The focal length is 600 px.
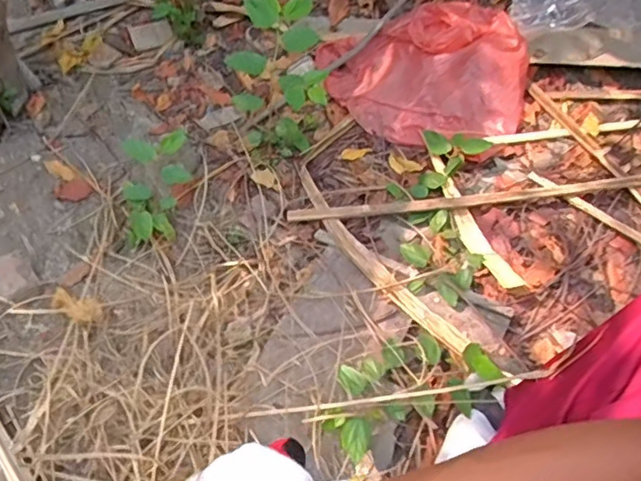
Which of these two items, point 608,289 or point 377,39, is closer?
point 608,289

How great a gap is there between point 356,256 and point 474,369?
0.23 meters

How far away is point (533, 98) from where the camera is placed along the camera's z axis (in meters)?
1.15

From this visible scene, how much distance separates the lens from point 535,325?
0.90m

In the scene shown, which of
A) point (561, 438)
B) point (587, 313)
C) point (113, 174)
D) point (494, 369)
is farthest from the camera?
point (113, 174)

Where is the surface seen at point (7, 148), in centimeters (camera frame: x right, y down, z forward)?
(-54.6, -16.2, 102.5)

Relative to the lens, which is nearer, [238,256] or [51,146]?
[238,256]

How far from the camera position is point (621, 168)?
3.467 feet

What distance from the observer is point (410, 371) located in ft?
2.71

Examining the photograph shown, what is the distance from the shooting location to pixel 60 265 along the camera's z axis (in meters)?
0.91

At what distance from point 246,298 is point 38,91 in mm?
608

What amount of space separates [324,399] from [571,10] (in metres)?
0.84

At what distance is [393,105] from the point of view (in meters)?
1.12

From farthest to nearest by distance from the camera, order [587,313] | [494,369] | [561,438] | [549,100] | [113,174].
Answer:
1. [549,100]
2. [113,174]
3. [587,313]
4. [494,369]
5. [561,438]

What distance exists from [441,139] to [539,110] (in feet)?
0.79

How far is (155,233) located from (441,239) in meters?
0.45

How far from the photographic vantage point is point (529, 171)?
1073mm

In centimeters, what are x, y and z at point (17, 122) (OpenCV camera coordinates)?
(-54.9, -21.4, 106.1)

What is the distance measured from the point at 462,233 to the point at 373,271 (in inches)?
7.33

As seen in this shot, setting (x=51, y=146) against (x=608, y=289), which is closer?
(x=608, y=289)

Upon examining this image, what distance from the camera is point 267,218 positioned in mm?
993

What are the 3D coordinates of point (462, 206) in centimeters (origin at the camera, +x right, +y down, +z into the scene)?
(23.2, -5.8, 98.7)

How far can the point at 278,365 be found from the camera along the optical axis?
824 mm
